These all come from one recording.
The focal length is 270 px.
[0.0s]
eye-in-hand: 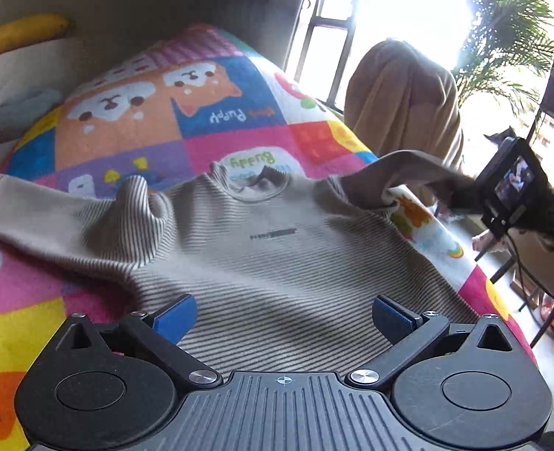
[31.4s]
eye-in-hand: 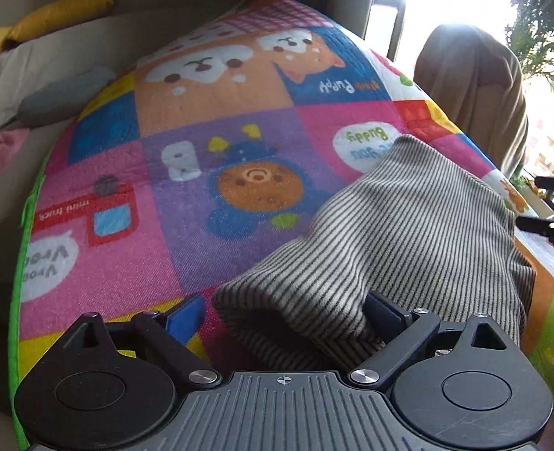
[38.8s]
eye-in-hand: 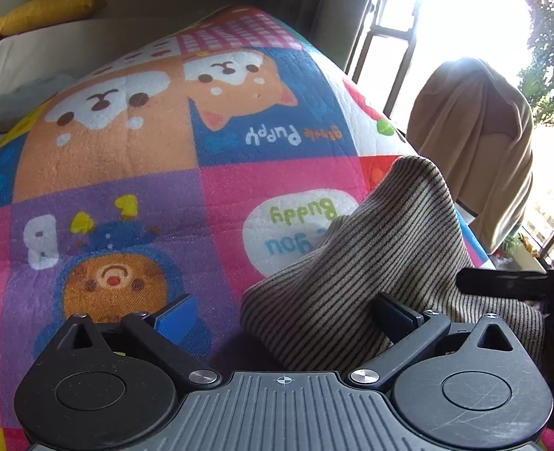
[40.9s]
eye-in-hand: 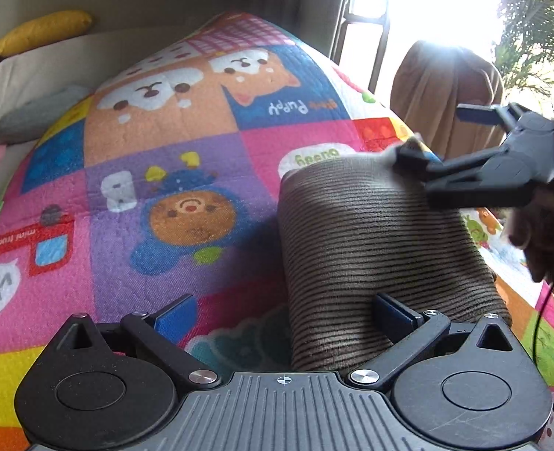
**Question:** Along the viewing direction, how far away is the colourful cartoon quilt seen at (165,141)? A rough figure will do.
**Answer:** About 295 mm

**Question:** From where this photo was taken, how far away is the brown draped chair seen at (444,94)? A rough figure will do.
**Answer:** About 832 mm

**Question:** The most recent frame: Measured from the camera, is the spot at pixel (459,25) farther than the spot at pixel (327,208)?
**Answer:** Yes

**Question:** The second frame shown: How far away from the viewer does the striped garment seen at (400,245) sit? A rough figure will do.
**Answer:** About 178 mm

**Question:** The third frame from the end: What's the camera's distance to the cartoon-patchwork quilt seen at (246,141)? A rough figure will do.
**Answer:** About 302 mm

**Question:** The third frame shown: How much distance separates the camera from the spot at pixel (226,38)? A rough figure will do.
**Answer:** About 356 mm

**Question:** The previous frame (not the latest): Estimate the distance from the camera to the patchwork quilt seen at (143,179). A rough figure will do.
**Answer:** About 224 mm

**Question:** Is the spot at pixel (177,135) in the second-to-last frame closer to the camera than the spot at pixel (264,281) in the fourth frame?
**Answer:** No

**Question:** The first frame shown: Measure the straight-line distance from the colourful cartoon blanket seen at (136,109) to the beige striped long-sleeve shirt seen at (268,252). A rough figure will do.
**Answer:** About 303 mm

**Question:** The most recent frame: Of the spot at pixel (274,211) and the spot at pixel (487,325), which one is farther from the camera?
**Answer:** The spot at pixel (274,211)

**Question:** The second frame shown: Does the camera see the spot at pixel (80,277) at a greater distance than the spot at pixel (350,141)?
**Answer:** No

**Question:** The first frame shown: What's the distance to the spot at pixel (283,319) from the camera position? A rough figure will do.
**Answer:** About 216 mm

